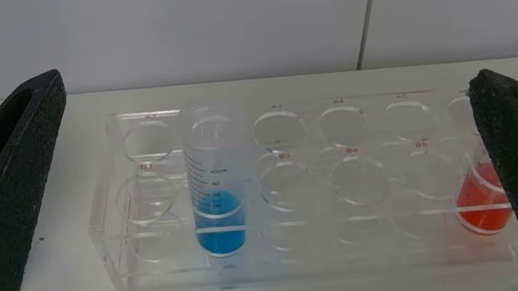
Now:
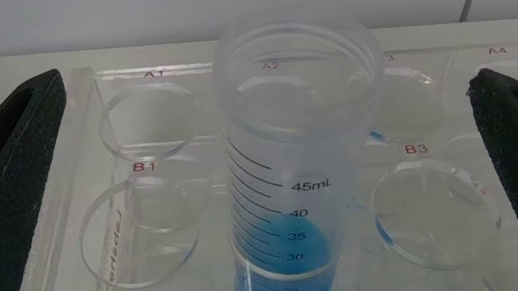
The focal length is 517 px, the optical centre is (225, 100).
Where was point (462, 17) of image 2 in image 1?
[358, 66]
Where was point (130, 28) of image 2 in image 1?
[132, 76]
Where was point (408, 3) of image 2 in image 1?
[320, 57]
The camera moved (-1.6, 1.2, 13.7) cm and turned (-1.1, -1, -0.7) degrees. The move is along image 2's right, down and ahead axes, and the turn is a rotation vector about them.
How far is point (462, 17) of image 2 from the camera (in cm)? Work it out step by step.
Match in image 1: (358, 66)
Lens distortion: small
Without the rotation = (358, 66) rotated by (1.1, 1, 0.7) degrees = (368, 58)
Disparity in x = 368 − 462 = -94 px
Pixels from centre = 368 − 225 = 143 px
Depth = (focal length × move right − pixels from centre × move ahead) ÷ disparity = (517 × (-1.6) − 143 × 13.7) ÷ (-94) = (-827.2 − 1959.1) ÷ (-94) = -2786.3 ÷ (-94) = 29.6 cm
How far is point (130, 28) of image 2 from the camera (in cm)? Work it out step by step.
Match in image 1: (132, 76)
Lens distortion: small
Without the rotation = (132, 76) rotated by (1.1, 1, 0.7) degrees = (142, 65)
Disparity in y = 65 − 28 = 37 px
Pixels from centre = 65 − 100 = -35 px
Depth = (focal length × move down − pixels from centre × move ahead) ÷ disparity = (517 × 1.2 − (-35) × 13.7) ÷ 37 = (620.4 − (-479.5)) ÷ 37 = 1099.9 ÷ 37 = 29.7 cm
